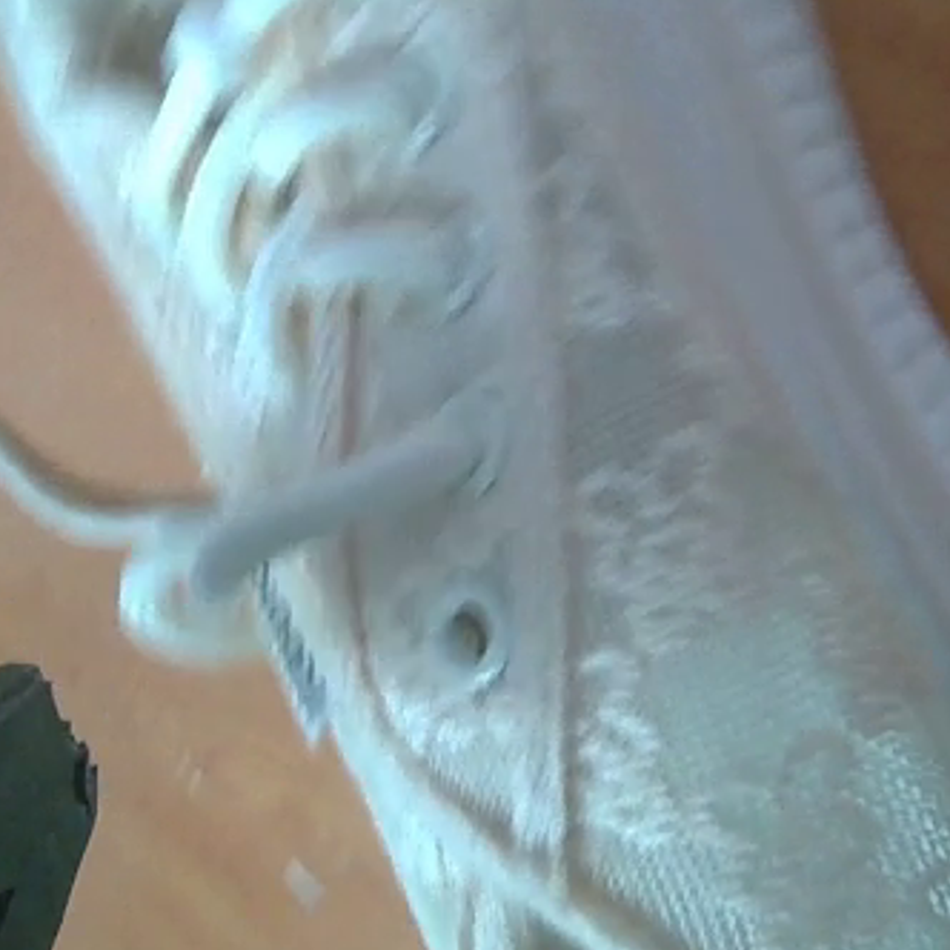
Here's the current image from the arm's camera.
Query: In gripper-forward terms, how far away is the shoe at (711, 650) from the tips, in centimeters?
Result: About 1.8 centimeters.
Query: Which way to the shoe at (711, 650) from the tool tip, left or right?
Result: Right.
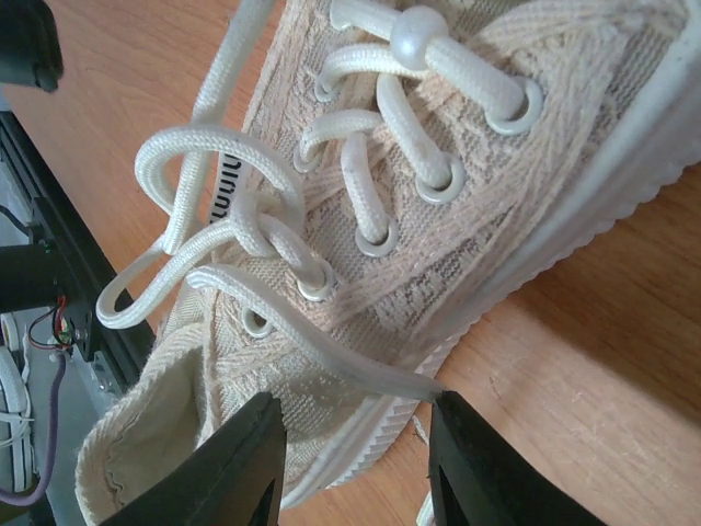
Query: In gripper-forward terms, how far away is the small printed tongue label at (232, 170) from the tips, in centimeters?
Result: About 3.5 centimeters.
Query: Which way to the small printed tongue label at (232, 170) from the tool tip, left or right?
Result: Left.
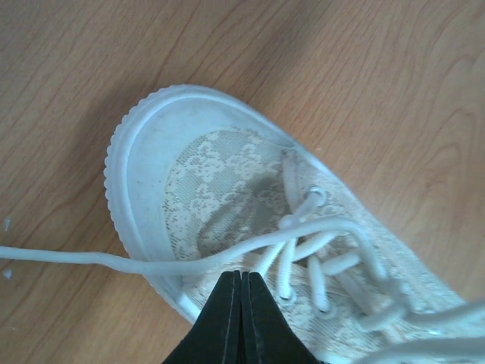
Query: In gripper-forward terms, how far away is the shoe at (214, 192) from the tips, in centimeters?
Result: About 4.2 centimeters.
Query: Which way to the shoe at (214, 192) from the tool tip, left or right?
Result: Left.
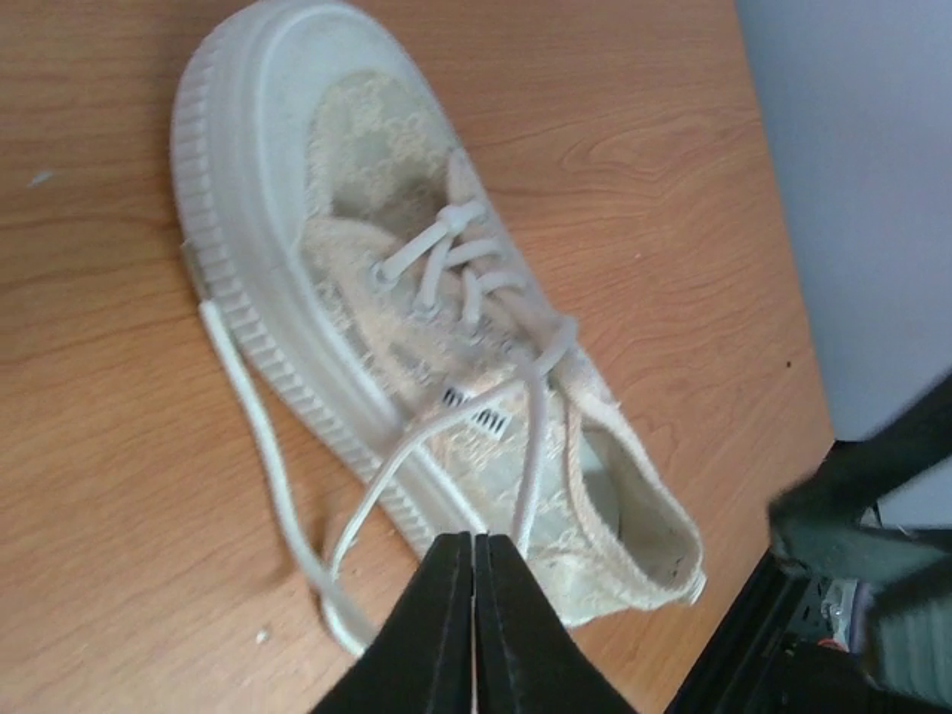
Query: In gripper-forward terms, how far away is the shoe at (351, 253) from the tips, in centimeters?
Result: About 9.6 centimeters.
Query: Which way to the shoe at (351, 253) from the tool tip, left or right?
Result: Left.
